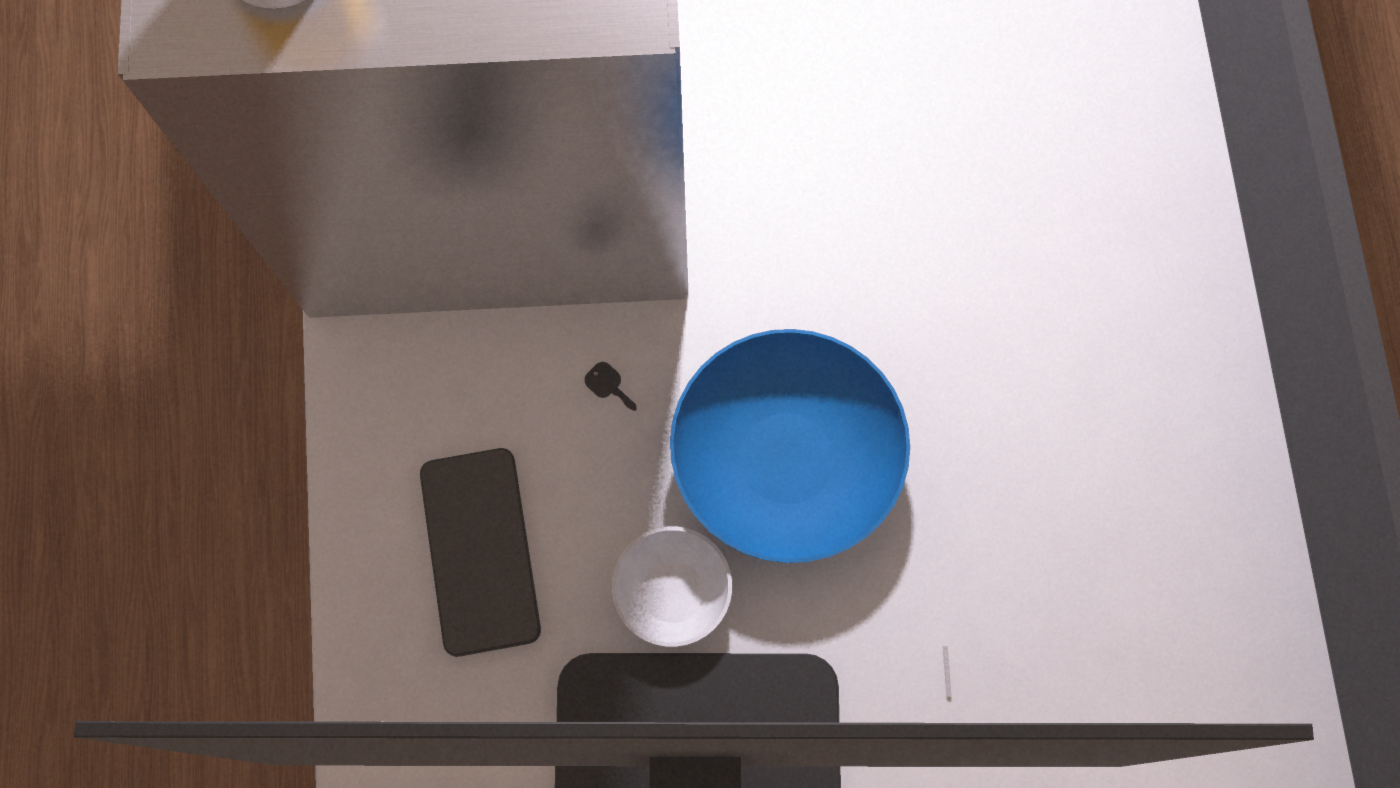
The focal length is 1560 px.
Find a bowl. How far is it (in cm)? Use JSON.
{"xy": [790, 445], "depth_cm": 127.5}
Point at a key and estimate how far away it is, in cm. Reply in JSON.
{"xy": [607, 383], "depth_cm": 129.1}
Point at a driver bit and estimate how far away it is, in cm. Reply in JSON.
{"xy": [947, 671], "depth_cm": 122.7}
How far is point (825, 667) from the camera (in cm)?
122.2
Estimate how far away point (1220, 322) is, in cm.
130.6
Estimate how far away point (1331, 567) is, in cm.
121.2
